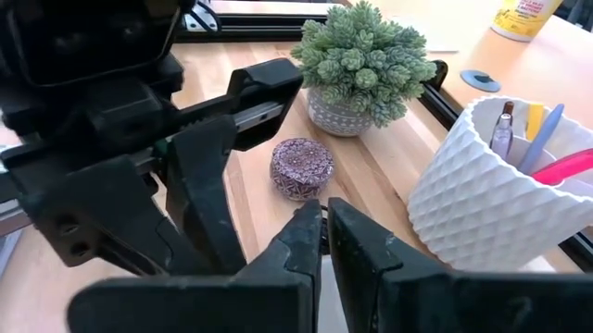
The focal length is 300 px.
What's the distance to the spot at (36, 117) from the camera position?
9.9 centimeters
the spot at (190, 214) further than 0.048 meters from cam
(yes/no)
yes
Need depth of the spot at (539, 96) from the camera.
53.8 centimeters
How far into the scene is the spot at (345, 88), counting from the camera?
30.5 centimeters
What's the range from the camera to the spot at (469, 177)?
22.3 centimeters
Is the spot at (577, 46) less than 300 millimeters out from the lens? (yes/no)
no
